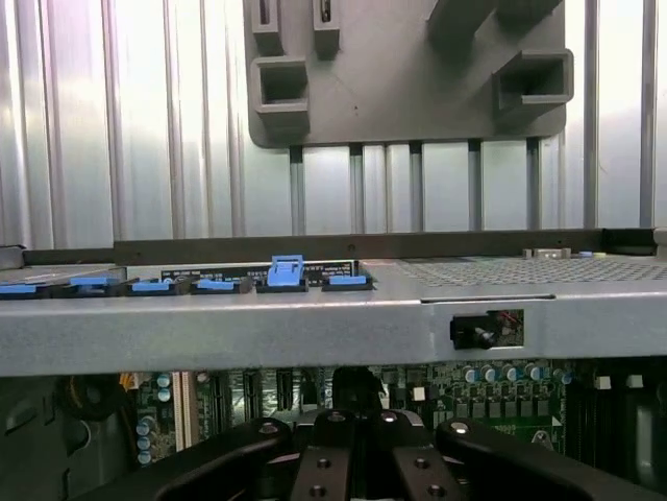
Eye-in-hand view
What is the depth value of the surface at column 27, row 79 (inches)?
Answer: 10.2 in
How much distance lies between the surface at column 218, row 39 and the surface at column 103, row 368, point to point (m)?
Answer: 0.231 m
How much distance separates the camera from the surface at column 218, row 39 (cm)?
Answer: 26.2 cm
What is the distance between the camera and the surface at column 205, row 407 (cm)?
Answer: 25.6 cm
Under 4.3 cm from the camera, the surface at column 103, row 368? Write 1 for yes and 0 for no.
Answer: 0
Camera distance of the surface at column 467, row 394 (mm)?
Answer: 260 mm
